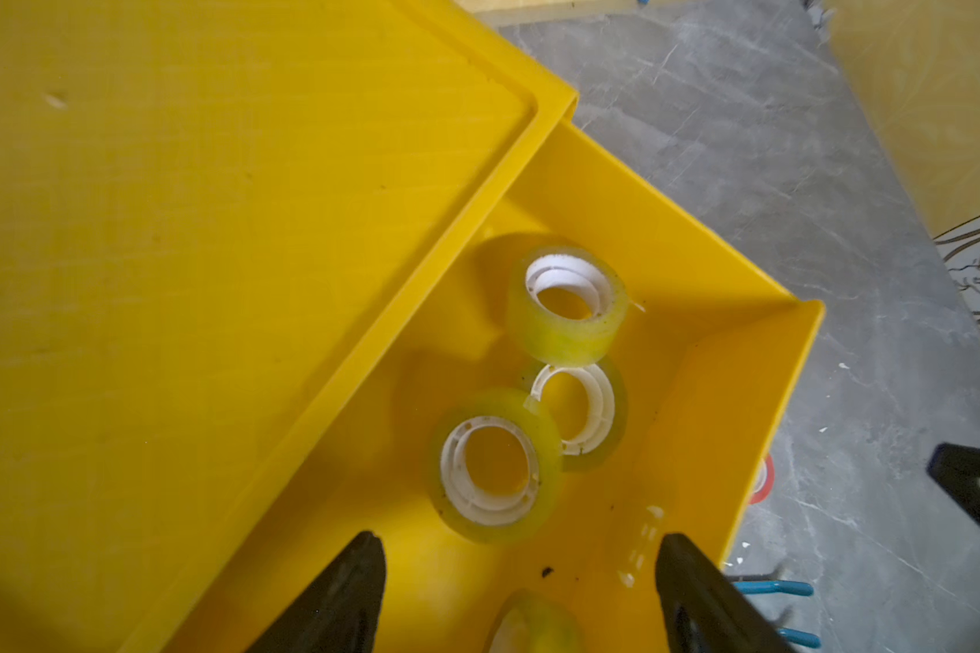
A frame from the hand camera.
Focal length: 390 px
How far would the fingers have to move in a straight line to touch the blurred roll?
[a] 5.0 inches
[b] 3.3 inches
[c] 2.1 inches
[c] 2.1 inches

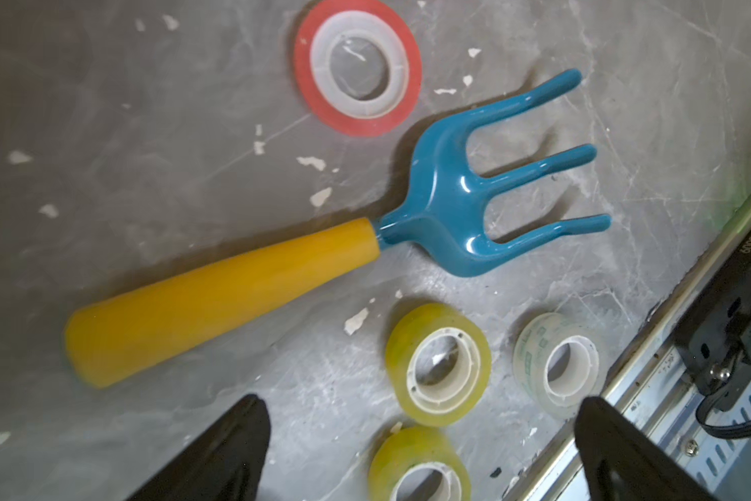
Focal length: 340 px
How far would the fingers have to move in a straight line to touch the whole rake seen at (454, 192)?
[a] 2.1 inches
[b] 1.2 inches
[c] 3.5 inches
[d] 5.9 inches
[c] 3.5 inches

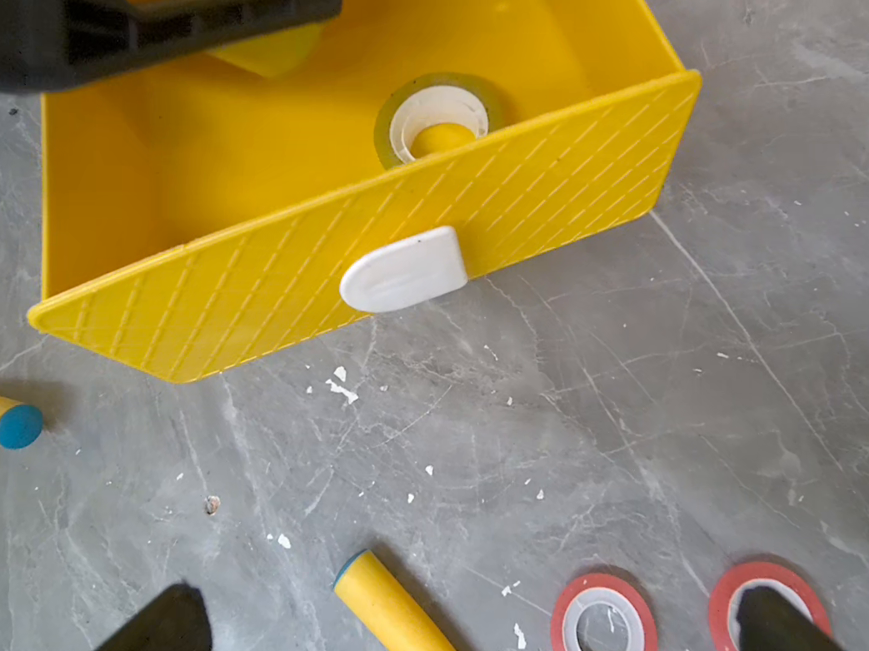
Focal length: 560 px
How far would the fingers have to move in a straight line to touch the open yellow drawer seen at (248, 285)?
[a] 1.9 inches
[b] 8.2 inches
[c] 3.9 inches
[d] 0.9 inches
[c] 3.9 inches

